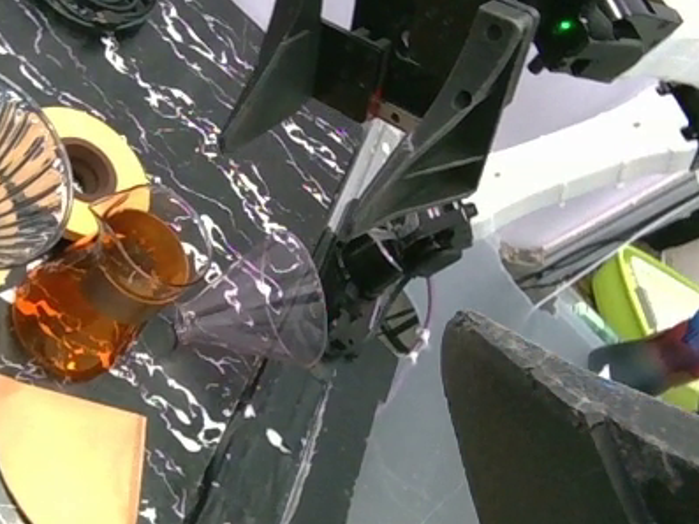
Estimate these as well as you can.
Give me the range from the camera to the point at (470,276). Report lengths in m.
Roughly 0.966m.
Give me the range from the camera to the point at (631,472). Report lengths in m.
Roughly 0.088m.
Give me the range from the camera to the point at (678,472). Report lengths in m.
Roughly 0.081m.
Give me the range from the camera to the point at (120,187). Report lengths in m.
Roughly 0.587m.
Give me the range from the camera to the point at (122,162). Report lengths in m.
Roughly 0.599m.
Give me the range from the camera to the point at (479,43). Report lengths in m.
Roughly 0.353m.
